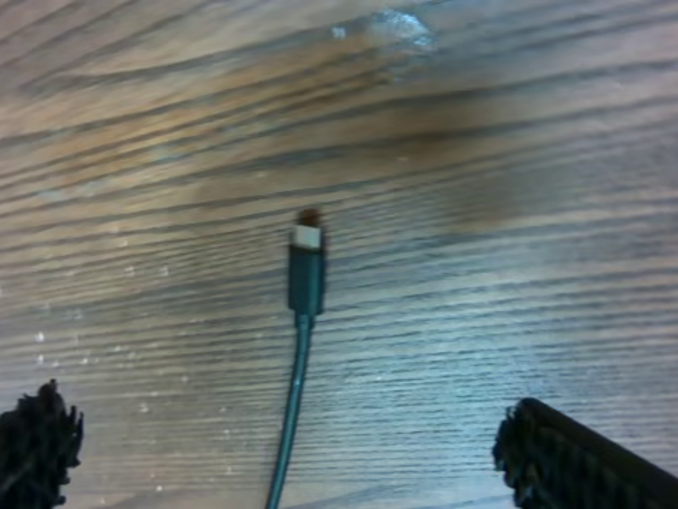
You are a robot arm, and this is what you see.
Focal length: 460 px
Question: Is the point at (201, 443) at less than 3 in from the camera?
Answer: Nope.

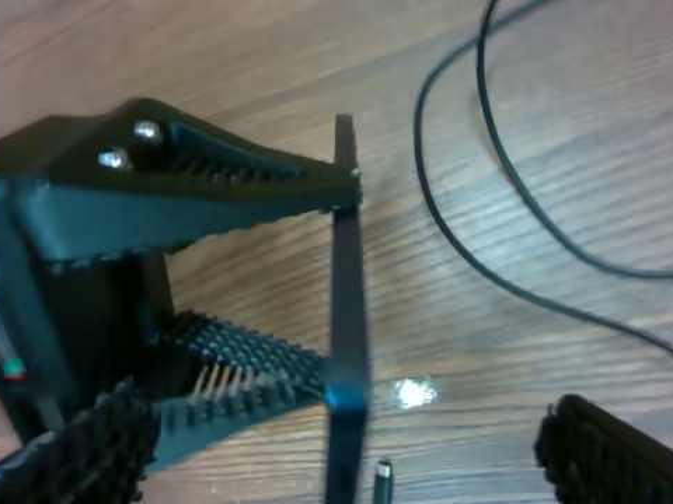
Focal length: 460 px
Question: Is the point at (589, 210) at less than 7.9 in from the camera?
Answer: Nope.

